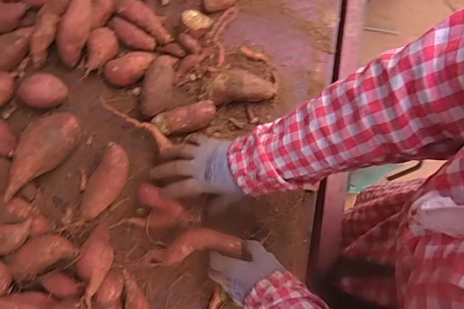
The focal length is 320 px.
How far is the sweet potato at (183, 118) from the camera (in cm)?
56.0
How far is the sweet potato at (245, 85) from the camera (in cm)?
56.8
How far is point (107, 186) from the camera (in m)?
0.516
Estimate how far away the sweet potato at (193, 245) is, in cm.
50.8
